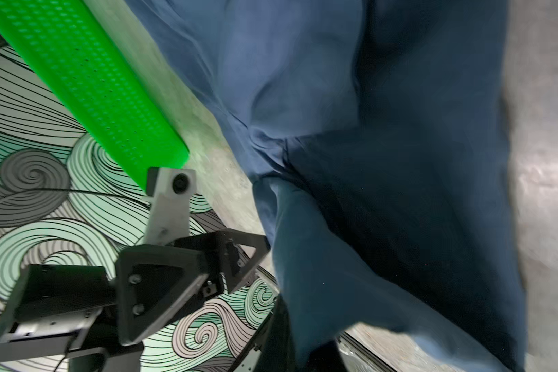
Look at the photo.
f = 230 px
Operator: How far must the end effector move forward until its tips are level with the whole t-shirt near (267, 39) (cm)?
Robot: 4.3 cm
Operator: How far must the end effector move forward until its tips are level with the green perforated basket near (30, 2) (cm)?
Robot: 25.8 cm
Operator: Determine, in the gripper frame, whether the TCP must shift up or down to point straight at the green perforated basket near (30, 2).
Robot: Up
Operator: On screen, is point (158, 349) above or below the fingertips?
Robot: Below
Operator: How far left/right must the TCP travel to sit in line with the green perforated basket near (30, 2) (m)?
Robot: Left 0.317 m
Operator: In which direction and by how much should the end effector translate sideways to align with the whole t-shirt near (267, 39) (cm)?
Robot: Left 1.2 cm
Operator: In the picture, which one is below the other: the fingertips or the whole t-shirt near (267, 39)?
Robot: The fingertips
